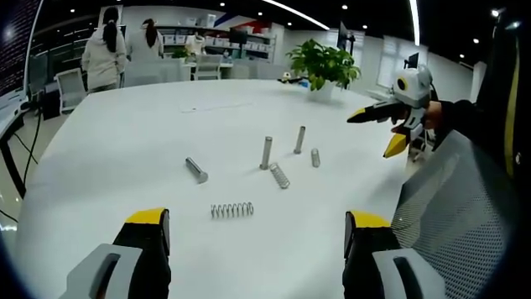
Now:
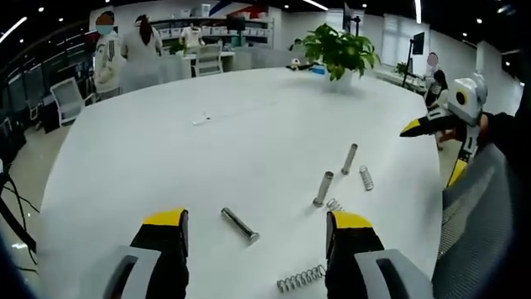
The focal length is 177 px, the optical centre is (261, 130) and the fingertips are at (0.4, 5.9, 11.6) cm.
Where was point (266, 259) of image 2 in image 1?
[209, 193]
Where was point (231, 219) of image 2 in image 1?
[190, 165]
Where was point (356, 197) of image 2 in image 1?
[303, 170]
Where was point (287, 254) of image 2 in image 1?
[226, 192]
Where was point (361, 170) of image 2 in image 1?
[313, 152]
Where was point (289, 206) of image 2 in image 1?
[240, 166]
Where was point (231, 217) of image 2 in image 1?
[191, 162]
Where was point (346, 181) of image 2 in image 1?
[295, 158]
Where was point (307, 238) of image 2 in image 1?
[246, 186]
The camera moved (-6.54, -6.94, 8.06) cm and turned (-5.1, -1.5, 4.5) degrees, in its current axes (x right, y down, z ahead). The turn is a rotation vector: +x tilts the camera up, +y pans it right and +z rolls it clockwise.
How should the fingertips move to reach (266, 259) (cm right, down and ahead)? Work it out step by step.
Same point in image 1: (209, 193)
Lens distortion: too large to triangulate
Depth by eye ≈ 15.9 cm
Right of the camera ≈ 0.5 cm
Down from the camera ≈ 14.3 cm
Offset = (right, down, depth) − fingertips = (0.5, 14.3, 15.9) − (0.4, 5.9, 11.6) = (0.1, 8.4, 4.3) cm
Between the fingers? no
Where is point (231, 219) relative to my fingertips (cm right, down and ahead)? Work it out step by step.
Same point in image 1: (190, 165)
Lens distortion: too large to triangulate
Depth by eye ≈ 19.6 cm
Right of the camera ≈ -3.8 cm
Down from the camera ≈ 10.9 cm
Offset = (right, down, depth) − fingertips = (-3.8, 10.9, 19.6) − (0.4, 5.9, 11.6) = (-4.2, 5.0, 8.0) cm
Between the fingers? no
